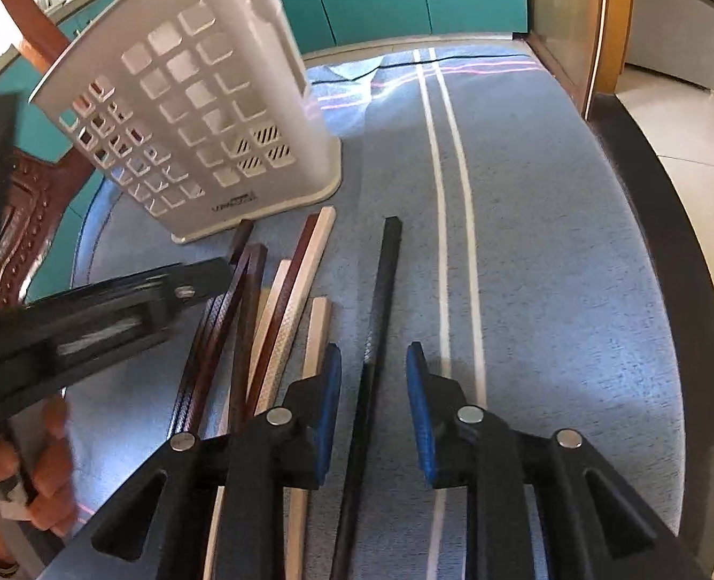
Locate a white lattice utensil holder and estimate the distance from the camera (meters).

194,100, 0.117 meters

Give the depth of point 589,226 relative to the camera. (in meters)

0.119

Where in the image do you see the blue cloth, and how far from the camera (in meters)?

542,271, 0.121 meters

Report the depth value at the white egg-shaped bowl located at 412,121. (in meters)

Can't see any white egg-shaped bowl.

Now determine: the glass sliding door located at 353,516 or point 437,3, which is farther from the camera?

Can't see any glass sliding door.

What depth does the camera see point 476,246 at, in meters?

0.137

